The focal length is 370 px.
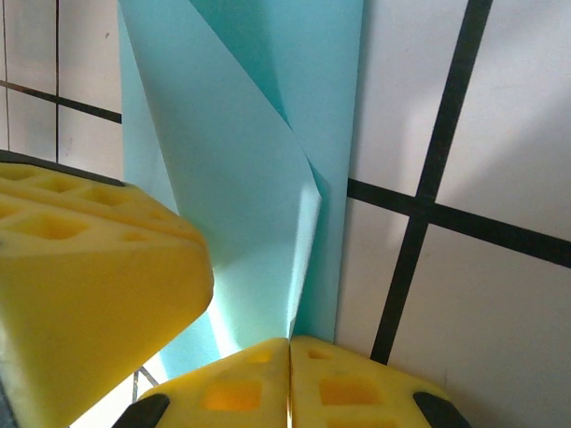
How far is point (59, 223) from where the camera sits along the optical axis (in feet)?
0.231

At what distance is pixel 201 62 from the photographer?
9.7cm

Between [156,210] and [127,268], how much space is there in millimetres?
27

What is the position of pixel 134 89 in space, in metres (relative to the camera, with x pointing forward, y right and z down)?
(0.134, -0.055, -0.045)

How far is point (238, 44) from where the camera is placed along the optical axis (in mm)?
92

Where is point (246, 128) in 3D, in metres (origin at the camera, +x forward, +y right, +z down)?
(0.091, -0.010, -0.021)

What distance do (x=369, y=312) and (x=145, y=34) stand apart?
0.318 feet

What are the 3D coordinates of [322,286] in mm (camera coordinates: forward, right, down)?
(87, 9, 17)

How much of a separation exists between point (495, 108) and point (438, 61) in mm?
13

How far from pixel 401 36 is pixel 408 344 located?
0.199ft

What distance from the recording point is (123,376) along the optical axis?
0.220 feet

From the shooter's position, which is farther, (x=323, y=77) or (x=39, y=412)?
(x=323, y=77)

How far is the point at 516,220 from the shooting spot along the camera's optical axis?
6.1cm

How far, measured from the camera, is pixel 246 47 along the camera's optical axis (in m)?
0.091

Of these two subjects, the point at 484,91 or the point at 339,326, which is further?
the point at 339,326

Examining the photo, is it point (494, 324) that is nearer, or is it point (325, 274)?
point (494, 324)

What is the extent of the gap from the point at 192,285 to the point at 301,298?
0.027 meters

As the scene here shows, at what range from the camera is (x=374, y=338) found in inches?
3.15

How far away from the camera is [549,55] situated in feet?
0.184

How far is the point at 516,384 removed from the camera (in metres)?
0.062
